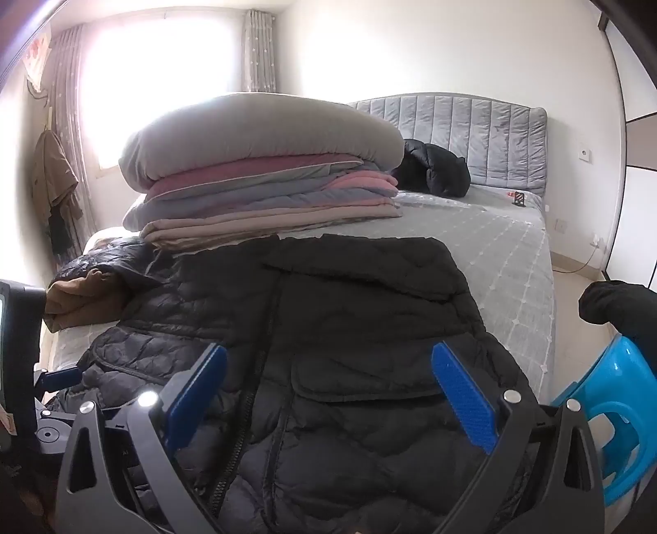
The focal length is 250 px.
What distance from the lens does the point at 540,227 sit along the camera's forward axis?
0.778 metres

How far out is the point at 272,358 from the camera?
0.979 ft

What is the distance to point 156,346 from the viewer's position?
27.7 cm

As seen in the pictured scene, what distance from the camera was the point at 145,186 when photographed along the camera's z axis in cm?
63.2

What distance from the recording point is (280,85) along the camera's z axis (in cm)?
247.8

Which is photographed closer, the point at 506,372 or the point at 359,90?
the point at 506,372

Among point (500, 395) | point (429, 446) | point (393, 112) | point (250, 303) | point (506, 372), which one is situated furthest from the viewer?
point (393, 112)

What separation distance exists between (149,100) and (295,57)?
175.4 cm

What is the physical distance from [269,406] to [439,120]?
6.793 ft

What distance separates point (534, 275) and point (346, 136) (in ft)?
2.288

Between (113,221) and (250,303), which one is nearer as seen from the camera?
(250,303)

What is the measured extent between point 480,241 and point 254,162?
2.417ft

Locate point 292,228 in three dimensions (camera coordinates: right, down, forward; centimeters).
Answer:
(-11.1, -14.4, 79.8)

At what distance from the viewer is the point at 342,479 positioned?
14.5 cm

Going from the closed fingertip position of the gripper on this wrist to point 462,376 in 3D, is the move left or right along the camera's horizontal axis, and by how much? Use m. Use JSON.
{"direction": "right", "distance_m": 0.051}

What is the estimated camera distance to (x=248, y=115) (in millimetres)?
611

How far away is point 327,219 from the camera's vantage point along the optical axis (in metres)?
0.816

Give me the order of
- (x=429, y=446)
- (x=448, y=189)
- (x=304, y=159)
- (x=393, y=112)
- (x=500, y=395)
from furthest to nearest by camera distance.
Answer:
(x=393, y=112), (x=448, y=189), (x=304, y=159), (x=429, y=446), (x=500, y=395)

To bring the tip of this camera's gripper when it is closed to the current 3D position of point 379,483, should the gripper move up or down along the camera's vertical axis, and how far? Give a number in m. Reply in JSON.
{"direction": "down", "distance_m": 0.123}

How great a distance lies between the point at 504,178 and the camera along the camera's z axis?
1.330 metres

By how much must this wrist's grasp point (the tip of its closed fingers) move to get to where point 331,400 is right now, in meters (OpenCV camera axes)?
(0.004, 0.084, 0.089)

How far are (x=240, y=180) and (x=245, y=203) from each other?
0.260ft

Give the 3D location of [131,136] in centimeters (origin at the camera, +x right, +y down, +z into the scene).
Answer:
(-60.8, -42.4, 51.4)

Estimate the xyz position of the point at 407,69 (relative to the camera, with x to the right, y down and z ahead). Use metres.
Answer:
(0.667, -1.698, 1.509)

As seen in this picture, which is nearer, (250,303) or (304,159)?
(250,303)

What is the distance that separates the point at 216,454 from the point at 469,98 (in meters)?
2.182

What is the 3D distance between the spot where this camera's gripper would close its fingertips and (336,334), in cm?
21.6
